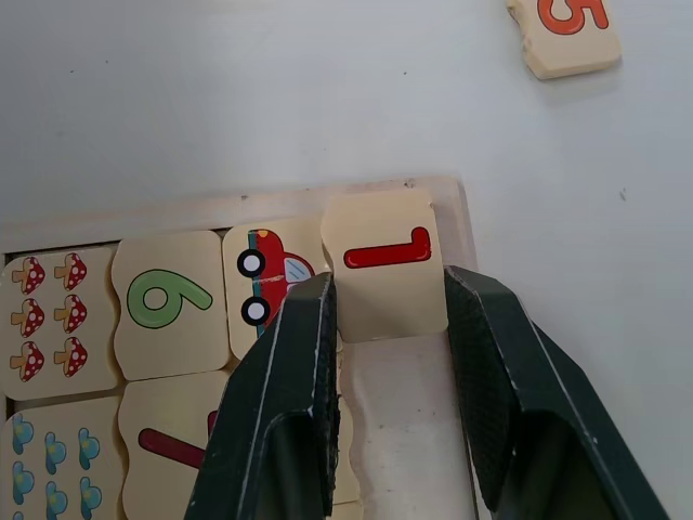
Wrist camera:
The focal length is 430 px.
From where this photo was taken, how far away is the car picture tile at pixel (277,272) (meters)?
0.107 meters
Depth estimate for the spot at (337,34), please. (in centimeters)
11.9 centimeters
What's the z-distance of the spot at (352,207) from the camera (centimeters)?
10.3 centimeters
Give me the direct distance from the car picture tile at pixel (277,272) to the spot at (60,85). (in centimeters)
8.2 centimeters
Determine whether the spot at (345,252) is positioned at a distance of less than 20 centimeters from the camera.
Yes
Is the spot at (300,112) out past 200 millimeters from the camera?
No
